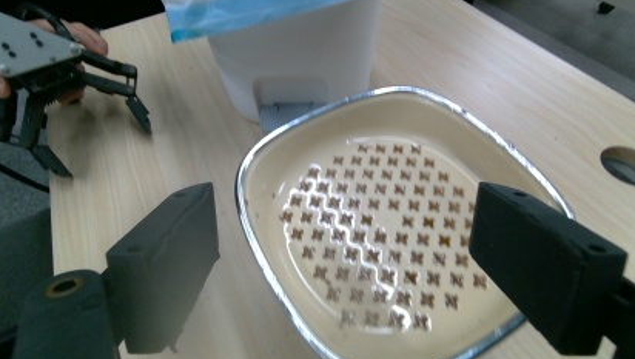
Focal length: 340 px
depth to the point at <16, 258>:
365 mm
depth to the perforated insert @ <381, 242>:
177 mm
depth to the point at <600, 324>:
66 mm
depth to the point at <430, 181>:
198 mm
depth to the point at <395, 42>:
459 mm
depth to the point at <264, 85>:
326 mm
